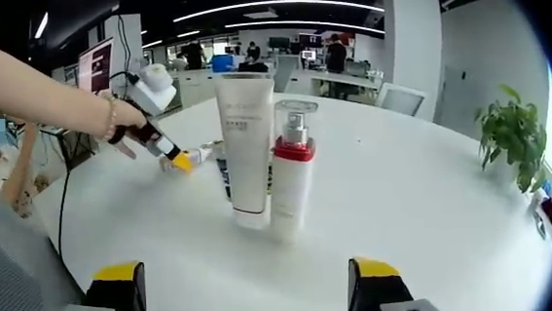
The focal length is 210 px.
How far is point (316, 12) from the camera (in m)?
4.247
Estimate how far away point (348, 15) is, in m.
3.973
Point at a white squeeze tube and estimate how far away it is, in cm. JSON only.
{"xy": [243, 95], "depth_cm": 19.0}
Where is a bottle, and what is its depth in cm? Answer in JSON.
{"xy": [295, 147], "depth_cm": 18.5}
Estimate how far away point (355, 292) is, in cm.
7.2
